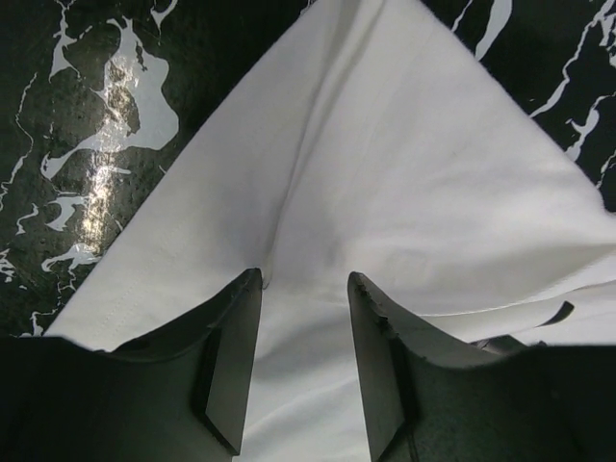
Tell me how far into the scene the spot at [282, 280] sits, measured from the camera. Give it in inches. 6.5 inches
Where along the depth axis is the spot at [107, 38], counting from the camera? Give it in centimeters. 11.3 centimeters
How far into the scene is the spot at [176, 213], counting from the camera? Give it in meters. 0.142 meters
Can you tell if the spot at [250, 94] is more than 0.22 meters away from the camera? no
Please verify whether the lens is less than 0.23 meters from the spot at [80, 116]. yes
